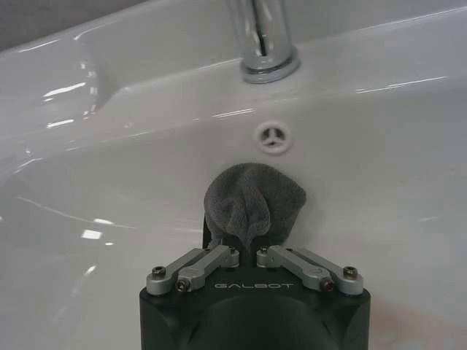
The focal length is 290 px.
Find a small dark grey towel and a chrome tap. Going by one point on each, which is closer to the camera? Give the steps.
Small dark grey towel: pixel (252, 200), depth ≈ 19.3 cm
Chrome tap: pixel (270, 55), depth ≈ 22.0 cm
Compare the depths: 19.3 < 22.0
Closer to the camera: small dark grey towel
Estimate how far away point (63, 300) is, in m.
0.263
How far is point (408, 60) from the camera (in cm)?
19.6
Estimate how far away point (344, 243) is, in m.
0.233
